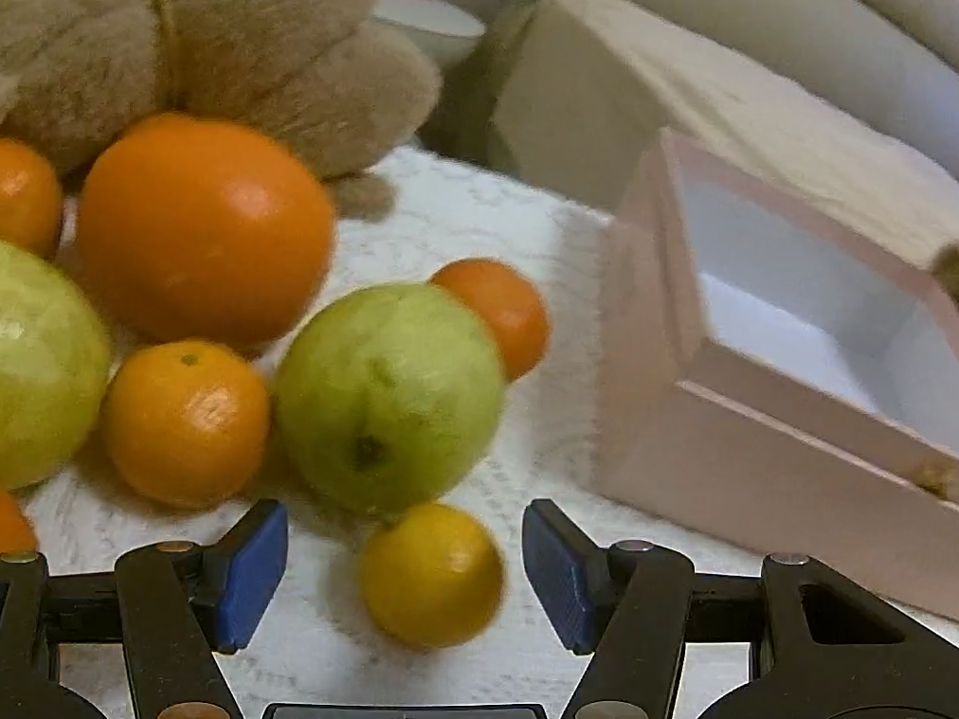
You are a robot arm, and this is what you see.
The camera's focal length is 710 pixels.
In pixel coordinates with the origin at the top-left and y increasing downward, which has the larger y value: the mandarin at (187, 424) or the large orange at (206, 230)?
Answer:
the mandarin
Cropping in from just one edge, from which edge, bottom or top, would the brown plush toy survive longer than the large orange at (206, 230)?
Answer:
bottom
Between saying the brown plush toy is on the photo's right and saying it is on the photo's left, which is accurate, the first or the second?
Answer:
the second
